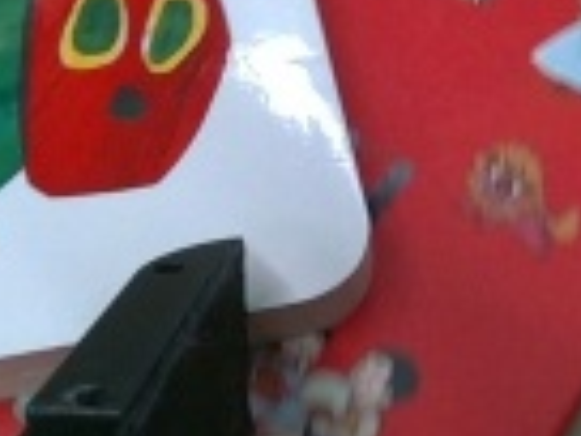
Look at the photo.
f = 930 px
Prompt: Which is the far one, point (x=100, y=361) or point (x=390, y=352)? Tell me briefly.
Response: Looks like point (x=390, y=352).

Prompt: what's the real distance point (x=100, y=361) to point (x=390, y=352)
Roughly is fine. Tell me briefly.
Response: Roughly 5 cm in a straight line.

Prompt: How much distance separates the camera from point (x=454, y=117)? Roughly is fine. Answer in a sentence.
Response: The depth is 13 cm.

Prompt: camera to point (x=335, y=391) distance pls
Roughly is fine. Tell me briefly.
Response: Maybe 11 cm.

